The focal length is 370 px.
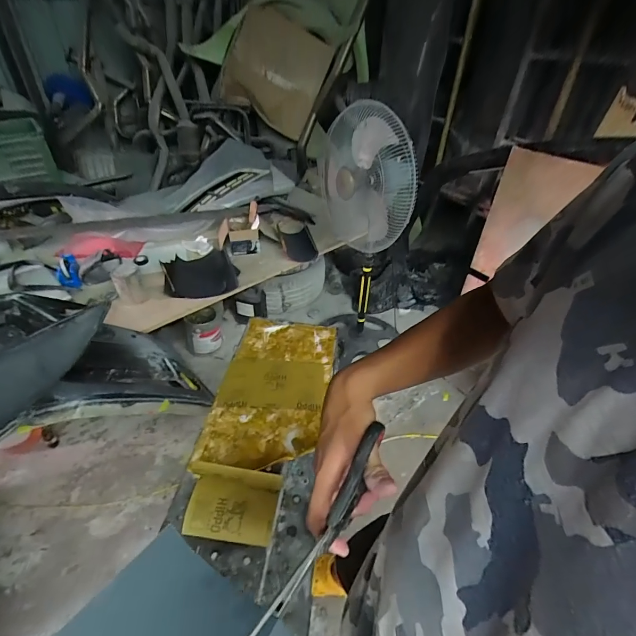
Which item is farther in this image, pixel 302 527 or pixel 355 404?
pixel 302 527

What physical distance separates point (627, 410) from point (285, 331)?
0.822 meters

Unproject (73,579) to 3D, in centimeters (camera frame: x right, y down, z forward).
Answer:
(-72.1, 77.1, 108.7)

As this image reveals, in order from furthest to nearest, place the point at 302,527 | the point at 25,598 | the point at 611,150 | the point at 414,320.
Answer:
the point at 414,320 → the point at 611,150 → the point at 25,598 → the point at 302,527

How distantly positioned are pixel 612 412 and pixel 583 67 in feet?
6.790

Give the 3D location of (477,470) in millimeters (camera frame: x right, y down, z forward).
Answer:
(109, 105, 253)

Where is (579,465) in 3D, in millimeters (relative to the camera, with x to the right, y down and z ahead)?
(131, 74, 185)

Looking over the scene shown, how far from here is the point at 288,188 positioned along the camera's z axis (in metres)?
2.000

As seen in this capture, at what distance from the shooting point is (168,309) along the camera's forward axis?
4.488 ft

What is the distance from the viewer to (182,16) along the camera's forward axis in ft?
7.026

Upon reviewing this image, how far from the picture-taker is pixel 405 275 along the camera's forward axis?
2096 mm

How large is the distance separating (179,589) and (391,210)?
3.915 ft

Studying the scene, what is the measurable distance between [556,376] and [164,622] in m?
0.300

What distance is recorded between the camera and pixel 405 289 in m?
2.135

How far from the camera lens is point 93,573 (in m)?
1.102

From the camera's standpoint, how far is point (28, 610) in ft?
3.377

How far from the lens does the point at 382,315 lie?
6.708 feet

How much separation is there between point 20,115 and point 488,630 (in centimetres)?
239.9

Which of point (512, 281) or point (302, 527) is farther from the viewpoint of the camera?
point (302, 527)

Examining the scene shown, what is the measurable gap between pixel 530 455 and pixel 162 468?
141.2cm

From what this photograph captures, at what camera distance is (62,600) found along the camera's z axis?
104.9cm

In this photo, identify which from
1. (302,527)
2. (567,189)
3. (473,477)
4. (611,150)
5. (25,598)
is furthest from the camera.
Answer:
(567,189)

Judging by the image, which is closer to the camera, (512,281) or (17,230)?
(512,281)
